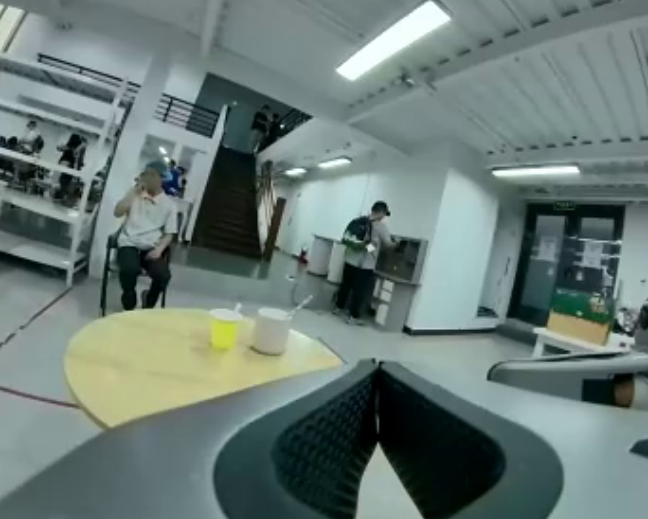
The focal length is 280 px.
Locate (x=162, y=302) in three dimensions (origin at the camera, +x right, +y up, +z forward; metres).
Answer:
(-1.393, -0.378, 2.371)

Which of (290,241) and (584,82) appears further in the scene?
(290,241)

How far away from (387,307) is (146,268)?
9.381 ft

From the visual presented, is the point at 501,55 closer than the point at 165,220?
Yes

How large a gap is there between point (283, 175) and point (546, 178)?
575.6cm

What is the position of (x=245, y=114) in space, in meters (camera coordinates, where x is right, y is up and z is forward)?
(-2.151, 3.723, 6.920)

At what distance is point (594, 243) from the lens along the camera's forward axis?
3.742m

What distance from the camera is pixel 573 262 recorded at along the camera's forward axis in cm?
404.8

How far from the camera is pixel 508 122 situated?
9.345 ft

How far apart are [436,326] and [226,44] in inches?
191.89

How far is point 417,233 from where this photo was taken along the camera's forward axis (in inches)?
159.80

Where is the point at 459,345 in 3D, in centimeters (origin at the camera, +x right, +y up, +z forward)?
(191.6, -129.2, 378.1)

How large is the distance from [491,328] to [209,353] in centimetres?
557.3

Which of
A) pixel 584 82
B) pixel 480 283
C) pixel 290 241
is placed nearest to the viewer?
pixel 584 82

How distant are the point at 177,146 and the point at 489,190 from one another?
7951 millimetres

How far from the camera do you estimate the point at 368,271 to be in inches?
157.52

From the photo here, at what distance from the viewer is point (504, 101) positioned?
2.489 meters

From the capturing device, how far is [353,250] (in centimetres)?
388.9

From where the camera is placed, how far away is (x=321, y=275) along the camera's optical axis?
18.900 ft

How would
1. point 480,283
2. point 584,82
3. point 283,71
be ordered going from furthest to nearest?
point 480,283 → point 283,71 → point 584,82

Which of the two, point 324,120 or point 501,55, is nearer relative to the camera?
point 501,55

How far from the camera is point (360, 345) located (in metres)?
3.193

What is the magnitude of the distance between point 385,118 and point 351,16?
1.974 m
